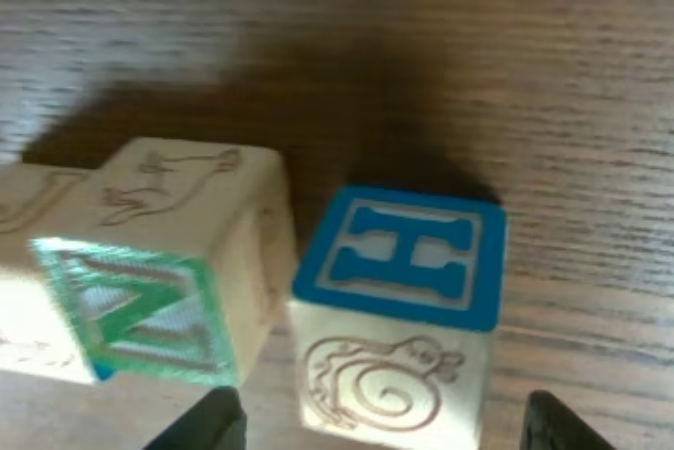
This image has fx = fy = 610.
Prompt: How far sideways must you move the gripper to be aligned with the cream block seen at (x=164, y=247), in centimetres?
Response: Left by 3.0 centimetres

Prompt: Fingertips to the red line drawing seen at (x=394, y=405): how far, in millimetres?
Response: 5 millimetres

